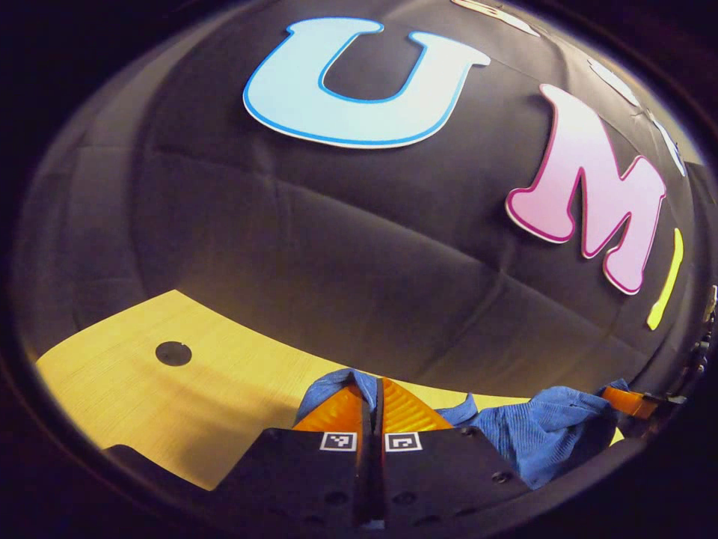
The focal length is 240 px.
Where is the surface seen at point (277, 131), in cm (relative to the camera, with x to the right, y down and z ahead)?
(-10.1, -19.1, 23.5)

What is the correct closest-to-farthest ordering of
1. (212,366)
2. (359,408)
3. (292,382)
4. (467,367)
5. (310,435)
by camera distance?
(310,435), (359,408), (212,366), (292,382), (467,367)

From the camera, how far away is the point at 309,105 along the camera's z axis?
0.731 feet

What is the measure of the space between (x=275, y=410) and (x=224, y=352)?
12.2cm

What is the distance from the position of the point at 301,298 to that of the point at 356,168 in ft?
0.678

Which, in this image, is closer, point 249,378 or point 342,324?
point 249,378

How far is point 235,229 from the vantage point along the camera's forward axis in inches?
11.89

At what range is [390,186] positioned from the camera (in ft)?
0.827

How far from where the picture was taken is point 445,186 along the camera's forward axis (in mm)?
243

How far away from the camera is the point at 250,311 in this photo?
35.2cm

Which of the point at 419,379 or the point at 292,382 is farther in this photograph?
the point at 419,379

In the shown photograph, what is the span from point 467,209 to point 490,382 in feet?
1.111

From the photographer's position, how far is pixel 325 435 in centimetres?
6.4

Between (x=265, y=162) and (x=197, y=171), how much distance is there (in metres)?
0.133

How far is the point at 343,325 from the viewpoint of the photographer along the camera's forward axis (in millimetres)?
331

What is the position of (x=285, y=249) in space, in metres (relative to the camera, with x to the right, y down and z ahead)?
(-0.096, -0.029, 0.301)

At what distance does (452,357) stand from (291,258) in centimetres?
28.7

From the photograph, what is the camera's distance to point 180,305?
1.074 ft

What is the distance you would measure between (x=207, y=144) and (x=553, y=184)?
0.484m

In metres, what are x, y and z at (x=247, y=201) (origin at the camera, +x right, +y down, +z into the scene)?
(-0.150, -0.104, 0.284)

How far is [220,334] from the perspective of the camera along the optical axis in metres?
0.312

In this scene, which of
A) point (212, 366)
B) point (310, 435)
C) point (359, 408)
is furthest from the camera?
point (212, 366)
